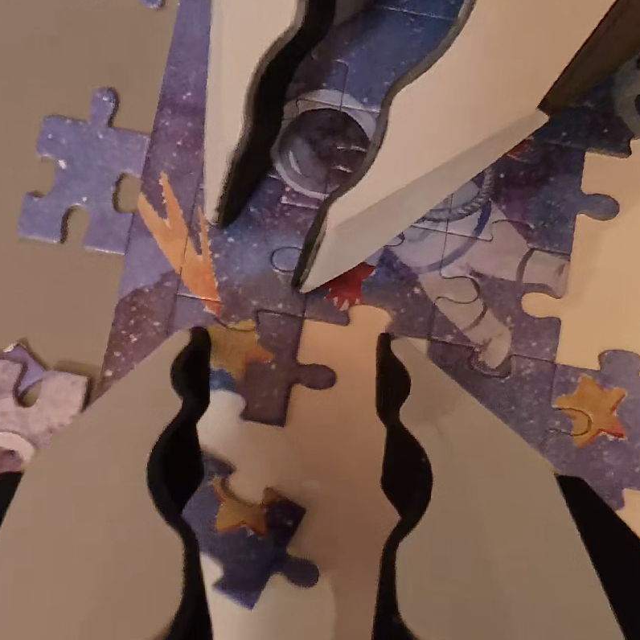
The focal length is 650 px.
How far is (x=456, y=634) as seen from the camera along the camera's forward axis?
0.222ft

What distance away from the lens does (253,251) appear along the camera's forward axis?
16.5 cm

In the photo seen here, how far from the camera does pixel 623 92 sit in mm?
178

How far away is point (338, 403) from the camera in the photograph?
0.16 m

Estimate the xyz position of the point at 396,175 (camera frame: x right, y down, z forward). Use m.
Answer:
(0.015, -0.026, 0.131)

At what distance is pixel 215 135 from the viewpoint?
0.14 metres

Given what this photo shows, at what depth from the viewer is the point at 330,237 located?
141 mm

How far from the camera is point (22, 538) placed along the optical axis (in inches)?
3.13

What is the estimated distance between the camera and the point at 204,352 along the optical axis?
12.8cm

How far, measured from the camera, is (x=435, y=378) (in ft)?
0.39
